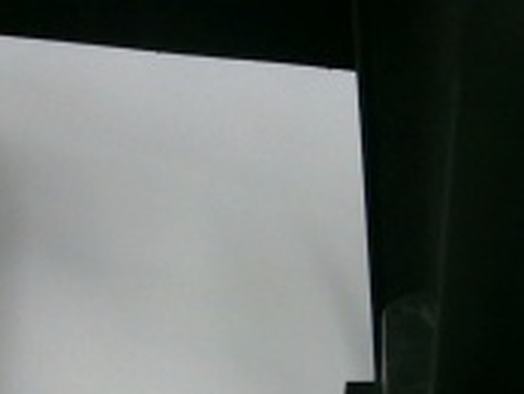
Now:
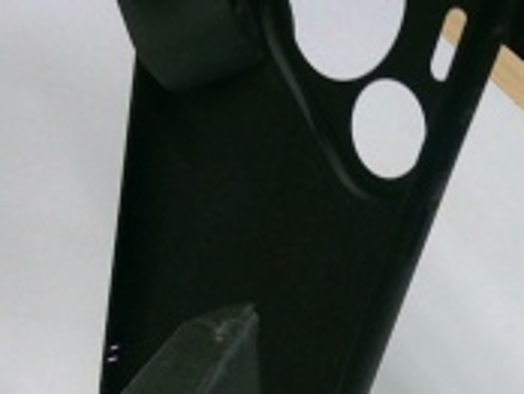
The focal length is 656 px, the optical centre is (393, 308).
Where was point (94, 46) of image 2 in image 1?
[332, 131]
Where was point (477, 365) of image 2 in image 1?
out of view
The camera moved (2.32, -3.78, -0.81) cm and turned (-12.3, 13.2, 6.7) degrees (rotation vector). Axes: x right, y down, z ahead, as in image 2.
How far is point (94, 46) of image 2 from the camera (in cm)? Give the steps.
In image 1: (332, 131)
Lens distortion: small
With the camera's turn undone = (332, 131) rotated by (12.3, -13.2, -6.7) degrees = (127, -28)
Parallax in y = -28 − 46 = -74 px
Pixels from centre = -28 − 308 = -336 px
Depth = (focal length × move down − pixels from centre × move ahead) ÷ parallax = (656 × (-3.78) − (-336) × (-0.81)) ÷ (-74) = (-2479.68 − 272.16) ÷ (-74) = -2751.84 ÷ (-74) = 37.2 cm
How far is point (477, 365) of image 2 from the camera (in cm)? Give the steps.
In image 1: out of view, so can't triangulate
Estimated depth ≈ 29.9 cm
